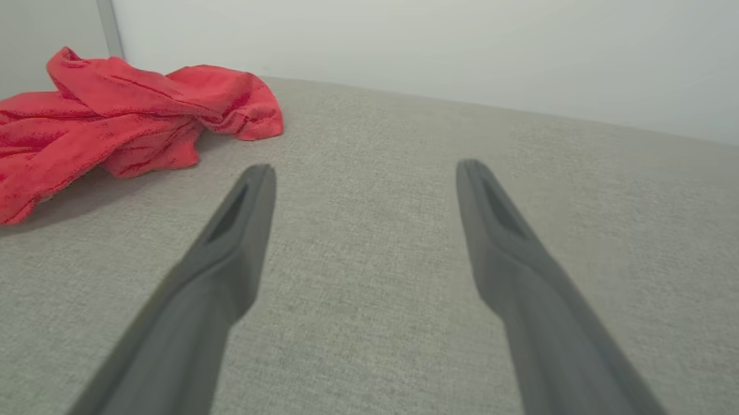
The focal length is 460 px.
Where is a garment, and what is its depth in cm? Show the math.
Position in the image: (99, 124)
Opposite edges: (81, 58), (121, 177)
Apparent size = √((121 - 81)² + (177 - 58)²) = 126 px
Real size ≈ 8.9 cm
Distance from the camera = focal length × real size / apparent size = 460 × 8.9 / 126 = 32.5 cm
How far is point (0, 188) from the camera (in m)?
0.274
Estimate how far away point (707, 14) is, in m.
0.567
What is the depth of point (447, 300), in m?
0.249
